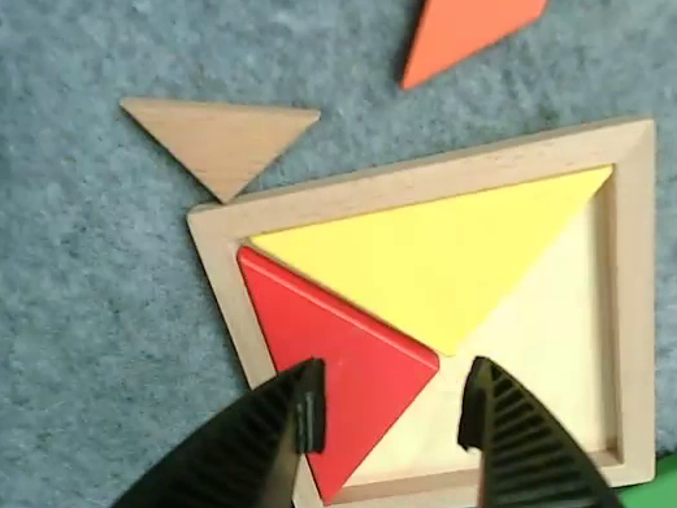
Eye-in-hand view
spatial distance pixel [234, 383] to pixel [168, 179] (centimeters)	6.8
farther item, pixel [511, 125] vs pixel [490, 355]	pixel [490, 355]
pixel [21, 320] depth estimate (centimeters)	18.1
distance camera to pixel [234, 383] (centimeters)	18.8
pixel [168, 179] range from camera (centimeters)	16.0
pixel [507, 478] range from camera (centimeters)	8.7
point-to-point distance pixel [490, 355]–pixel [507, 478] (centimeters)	9.2
